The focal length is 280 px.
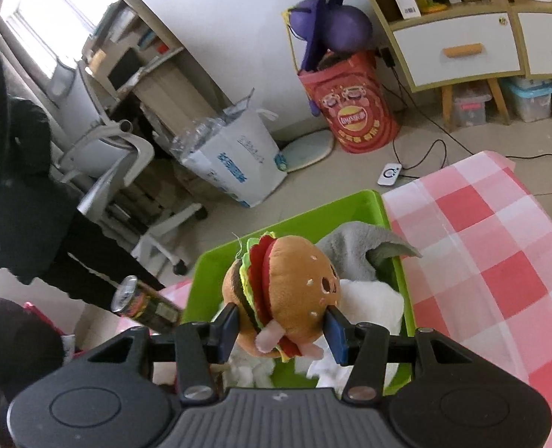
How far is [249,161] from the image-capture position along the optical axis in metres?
1.035

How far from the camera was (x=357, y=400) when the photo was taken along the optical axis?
0.165 ft

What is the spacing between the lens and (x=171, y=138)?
1.116 m

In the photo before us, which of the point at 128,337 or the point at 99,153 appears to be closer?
the point at 128,337

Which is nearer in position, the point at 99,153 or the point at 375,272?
the point at 375,272

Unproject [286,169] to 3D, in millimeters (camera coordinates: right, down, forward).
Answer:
(42, -229, 1141)

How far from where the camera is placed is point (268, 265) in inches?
4.97

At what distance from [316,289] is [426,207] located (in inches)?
9.36

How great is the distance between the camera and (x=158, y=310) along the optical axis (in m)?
0.315

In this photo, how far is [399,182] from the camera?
0.762 m

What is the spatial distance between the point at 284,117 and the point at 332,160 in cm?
35.9

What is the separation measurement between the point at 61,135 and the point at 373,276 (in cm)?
178.5

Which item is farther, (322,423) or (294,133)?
(294,133)

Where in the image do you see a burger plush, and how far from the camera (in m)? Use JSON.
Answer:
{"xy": [285, 295], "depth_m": 0.119}

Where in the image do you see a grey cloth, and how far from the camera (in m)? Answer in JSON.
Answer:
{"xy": [356, 248], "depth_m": 0.210}

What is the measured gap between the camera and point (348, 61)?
721 millimetres

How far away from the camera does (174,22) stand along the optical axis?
922 mm

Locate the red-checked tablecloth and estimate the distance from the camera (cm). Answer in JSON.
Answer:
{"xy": [494, 256], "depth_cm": 21.0}

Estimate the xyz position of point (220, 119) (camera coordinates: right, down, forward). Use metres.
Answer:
(-0.213, -0.405, 1.012)

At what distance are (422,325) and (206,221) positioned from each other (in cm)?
116.9
